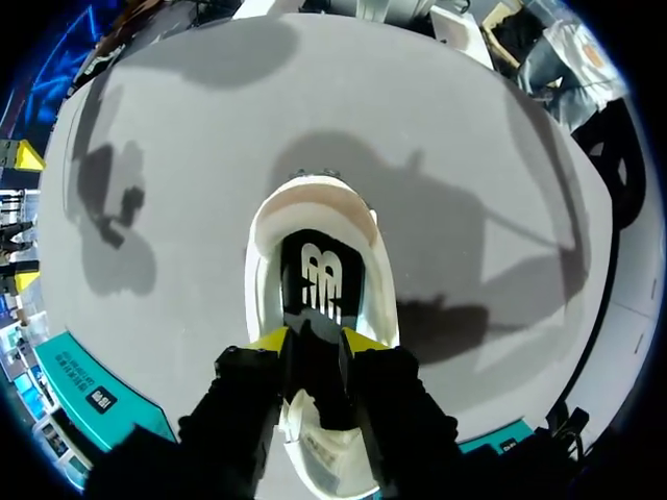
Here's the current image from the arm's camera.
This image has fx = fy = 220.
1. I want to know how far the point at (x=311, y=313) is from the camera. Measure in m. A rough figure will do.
About 0.12 metres.
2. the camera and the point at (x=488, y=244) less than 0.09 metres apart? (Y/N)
N.
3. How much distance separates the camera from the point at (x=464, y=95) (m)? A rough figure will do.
About 0.17 metres.
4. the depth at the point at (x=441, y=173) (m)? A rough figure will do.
About 0.18 metres.
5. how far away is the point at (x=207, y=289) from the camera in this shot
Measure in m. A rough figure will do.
About 0.20 metres.
